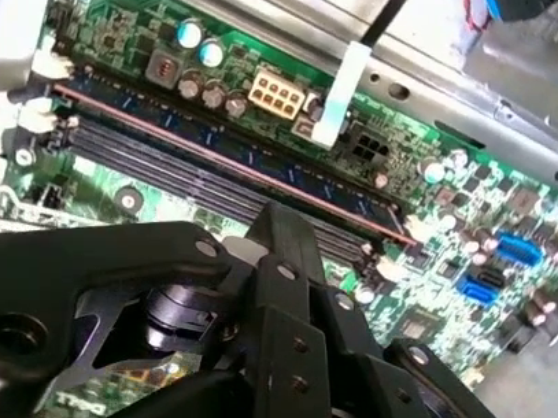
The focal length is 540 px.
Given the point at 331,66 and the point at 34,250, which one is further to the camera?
the point at 331,66

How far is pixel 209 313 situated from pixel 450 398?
0.165 feet

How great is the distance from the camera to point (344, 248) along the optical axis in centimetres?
23.2

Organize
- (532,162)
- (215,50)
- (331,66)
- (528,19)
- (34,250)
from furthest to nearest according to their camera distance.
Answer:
1. (532,162)
2. (331,66)
3. (215,50)
4. (528,19)
5. (34,250)

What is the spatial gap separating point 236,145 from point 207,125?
13mm

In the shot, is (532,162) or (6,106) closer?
(6,106)

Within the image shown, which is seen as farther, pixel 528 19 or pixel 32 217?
pixel 32 217

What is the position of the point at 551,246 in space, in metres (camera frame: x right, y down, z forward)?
(0.119, 0.017, 0.241)

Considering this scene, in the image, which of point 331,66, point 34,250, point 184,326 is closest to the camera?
point 34,250

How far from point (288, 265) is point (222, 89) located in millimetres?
97

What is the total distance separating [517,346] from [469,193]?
0.271 feet

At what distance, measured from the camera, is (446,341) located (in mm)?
264

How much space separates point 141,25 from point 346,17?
0.252 feet

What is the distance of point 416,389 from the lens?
0.308 ft

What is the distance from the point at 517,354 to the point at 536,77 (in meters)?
0.14

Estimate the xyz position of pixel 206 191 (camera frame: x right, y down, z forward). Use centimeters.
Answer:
(-2.9, -0.7, 21.9)

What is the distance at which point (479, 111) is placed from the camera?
230 mm

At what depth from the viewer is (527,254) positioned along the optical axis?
240 millimetres

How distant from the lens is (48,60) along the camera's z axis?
0.604ft

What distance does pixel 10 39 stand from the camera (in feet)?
0.68

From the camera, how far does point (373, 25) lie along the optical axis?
0.20 meters

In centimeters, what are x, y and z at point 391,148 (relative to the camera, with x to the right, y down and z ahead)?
(4.5, -2.4, 22.1)

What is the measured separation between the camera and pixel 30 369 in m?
0.06
